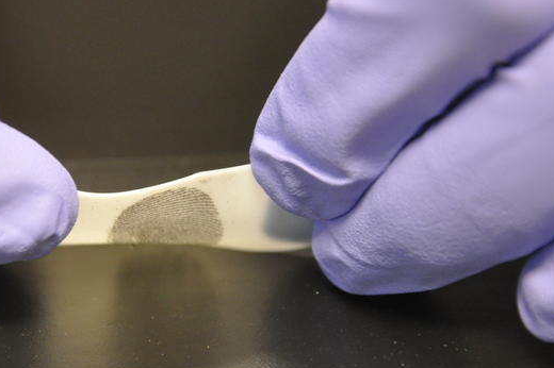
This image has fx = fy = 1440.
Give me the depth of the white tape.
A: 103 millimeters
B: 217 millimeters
B: 217 millimeters
